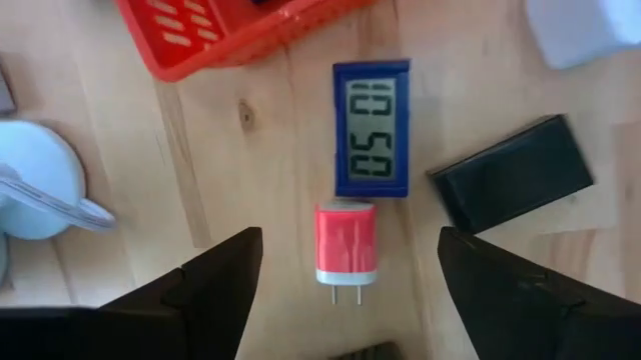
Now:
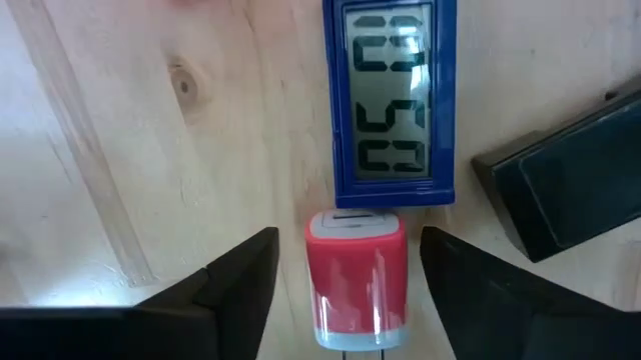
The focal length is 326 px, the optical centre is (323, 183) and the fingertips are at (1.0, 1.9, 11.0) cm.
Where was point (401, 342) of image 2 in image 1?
[373, 281]
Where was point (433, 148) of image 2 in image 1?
[395, 162]
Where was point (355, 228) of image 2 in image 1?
[345, 207]
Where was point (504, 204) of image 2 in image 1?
[441, 200]
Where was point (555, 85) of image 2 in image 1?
[477, 128]
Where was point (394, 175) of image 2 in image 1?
[372, 177]
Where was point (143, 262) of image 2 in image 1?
[206, 230]
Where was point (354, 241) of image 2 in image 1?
[344, 213]
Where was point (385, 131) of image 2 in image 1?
[367, 150]
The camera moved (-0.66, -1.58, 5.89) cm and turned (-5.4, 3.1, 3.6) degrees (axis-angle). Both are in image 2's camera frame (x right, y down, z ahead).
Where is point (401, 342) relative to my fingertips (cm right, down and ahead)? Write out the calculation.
Match in image 1: (373, 281)
Lens distortion: small
Without the rotation = (373, 281) rotated by (5.4, -3.1, -3.6) degrees = (359, 245)
Disparity in y = 245 - 342 = -97 px
Pixels from centre = 245 - 183 = 62 px
Depth = (focal length * move down - pixels from centre * move ahead) / disparity = (326 * (-1.58) - 62 * 5.89) / (-97) = (-515.08 - 365.18) / (-97) = -880.26 / (-97) = 9.1 cm
Right of the camera = (x - centre x) * depth / focal length = (401 - 323) * 9.1 / 326 = 2.2 cm
Down from the camera = (y - centre y) * depth / focal length = (342 - 183) * 9.1 / 326 = 4.4 cm
Offset = (right, down, depth) - fingertips = (2.2, 4.4, 9.1) - (1.0, 1.9, 11.0) = (1.2, 2.5, -1.9) cm
Between the fingers? maybe
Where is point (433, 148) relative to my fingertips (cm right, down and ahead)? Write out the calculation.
Match in image 1: (395, 162)
Lens distortion: small
Without the rotation = (395, 162) rotated by (5.4, -3.1, -3.6) degrees = (375, 127)
Disparity in x = 375 - 433 = -58 px
Pixels from centre = 375 - 323 = 52 px
Depth = (focal length * move right - pixels from centre * move ahead) / disparity = (326 * (-0.66) - 52 * 5.89) / (-58) = (-215.16 - 306.28) / (-58) = -521.44 / (-58) = 9.0 cm
Right of the camera = (x - centre x) * depth / focal length = (433 - 323) * 9.0 / 326 = 3.0 cm
Down from the camera = (y - centre y) * depth / focal length = (148 - 183) * 9.0 / 326 = -1.0 cm
Offset = (right, down, depth) - fingertips = (3.0, -1.0, 9.0) - (1.0, 1.9, 11.0) = (2.0, -2.9, -2.0) cm
Between the fingers? no
